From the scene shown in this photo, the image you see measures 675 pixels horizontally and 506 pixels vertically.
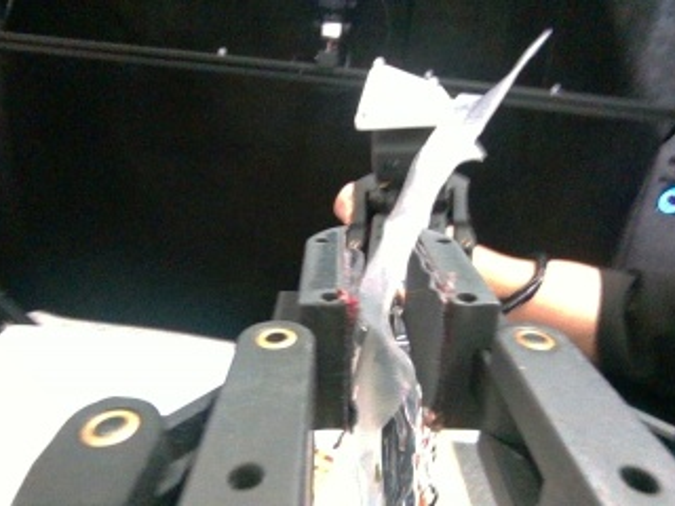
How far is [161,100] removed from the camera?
1.23 meters

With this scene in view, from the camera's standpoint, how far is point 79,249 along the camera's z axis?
1.39 m

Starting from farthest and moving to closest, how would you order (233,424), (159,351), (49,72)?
1. (49,72)
2. (159,351)
3. (233,424)

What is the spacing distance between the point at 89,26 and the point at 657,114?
1.44 metres

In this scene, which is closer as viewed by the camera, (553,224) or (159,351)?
(159,351)

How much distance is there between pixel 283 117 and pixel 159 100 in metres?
0.34

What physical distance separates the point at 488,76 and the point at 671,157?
1.771 feet

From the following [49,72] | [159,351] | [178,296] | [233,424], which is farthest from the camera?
[178,296]

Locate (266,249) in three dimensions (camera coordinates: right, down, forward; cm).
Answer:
(-20.8, -0.9, 135.6)

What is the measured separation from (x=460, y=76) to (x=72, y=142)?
1082 mm

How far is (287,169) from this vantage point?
1272 millimetres

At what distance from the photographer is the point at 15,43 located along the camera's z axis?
1121 millimetres

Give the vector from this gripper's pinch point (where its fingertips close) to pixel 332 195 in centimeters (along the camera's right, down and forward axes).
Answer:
(-2.4, -17.0, 117.6)

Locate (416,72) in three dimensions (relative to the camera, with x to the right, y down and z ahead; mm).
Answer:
(208, -473, 1200)

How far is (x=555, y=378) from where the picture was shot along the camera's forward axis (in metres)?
0.07

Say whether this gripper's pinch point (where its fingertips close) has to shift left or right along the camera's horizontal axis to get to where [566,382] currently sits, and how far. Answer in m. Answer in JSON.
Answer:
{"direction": "right", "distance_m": 0.023}

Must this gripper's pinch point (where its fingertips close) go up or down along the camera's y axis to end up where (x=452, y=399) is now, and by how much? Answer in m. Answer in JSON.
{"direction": "down", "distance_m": 0.019}

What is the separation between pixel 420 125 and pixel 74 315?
1523 millimetres

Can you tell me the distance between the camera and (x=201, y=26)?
1.17 meters

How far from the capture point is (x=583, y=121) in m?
1.21

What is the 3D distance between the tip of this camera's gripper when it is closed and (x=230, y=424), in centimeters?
6.3

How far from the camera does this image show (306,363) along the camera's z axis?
68 millimetres

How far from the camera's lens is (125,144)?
1274 mm

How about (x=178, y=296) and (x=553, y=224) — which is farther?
(x=178, y=296)

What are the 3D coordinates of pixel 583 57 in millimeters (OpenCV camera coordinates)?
(638, -506, 1183)

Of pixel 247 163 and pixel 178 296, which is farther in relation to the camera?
pixel 178 296

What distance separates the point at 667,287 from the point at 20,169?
1.54 meters
